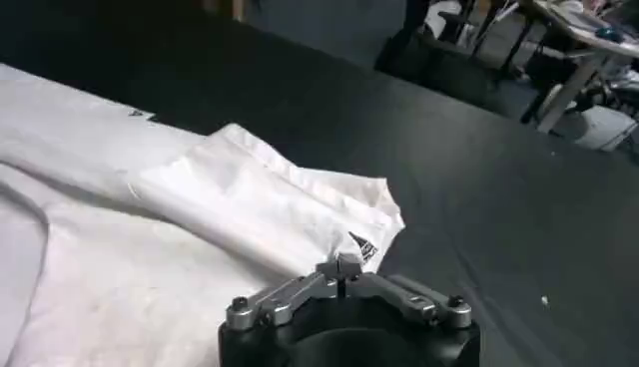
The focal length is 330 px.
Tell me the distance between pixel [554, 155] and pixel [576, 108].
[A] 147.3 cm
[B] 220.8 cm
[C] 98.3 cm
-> A
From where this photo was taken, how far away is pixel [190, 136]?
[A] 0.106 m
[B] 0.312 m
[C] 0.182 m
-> B
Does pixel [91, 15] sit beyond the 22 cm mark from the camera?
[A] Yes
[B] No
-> A
